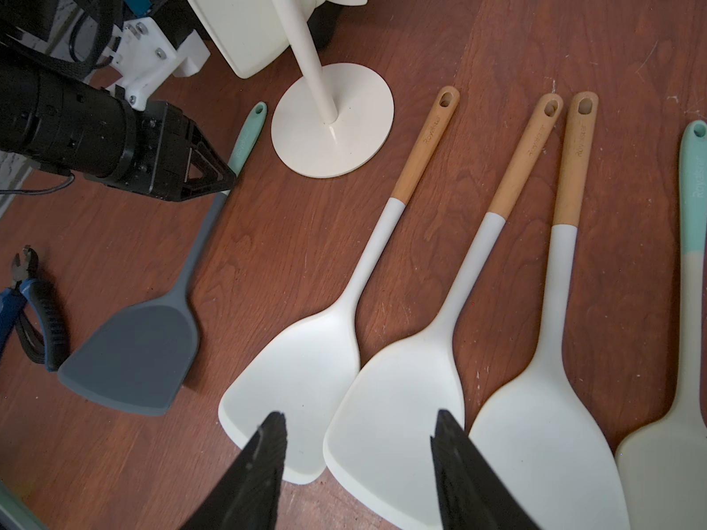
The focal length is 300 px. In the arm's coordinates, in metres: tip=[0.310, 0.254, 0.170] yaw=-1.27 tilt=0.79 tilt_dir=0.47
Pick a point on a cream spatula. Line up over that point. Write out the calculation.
Cream spatula: at (391, 412)
Spot straight below the gripper: (392, 392)
Gap right in the image ~ -0.001 m
Gap up in the image ~ -0.012 m
Image right, in the arm's axes = (cos(yaw), sin(yaw)) = (cos(-1.27), sin(-1.27)) = (0.296, -0.955)
Image up, in the arm's axes = (-sin(yaw), cos(yaw)) = (0.955, 0.296)
Move = gap right * image right + gap up * image up = -0.001 * (0.296, -0.955) + (-0.012) * (0.955, 0.296) = (-0.012, -0.003) m
Target = tip + move = (0.310, 0.254) + (-0.012, -0.003) = (0.298, 0.251) m
Length of the move = sqrt((-0.012)**2 + (-0.003)**2) = 0.012 m
Lined up before moving (within 0.02 m)? 0.012 < 0.02, so yes
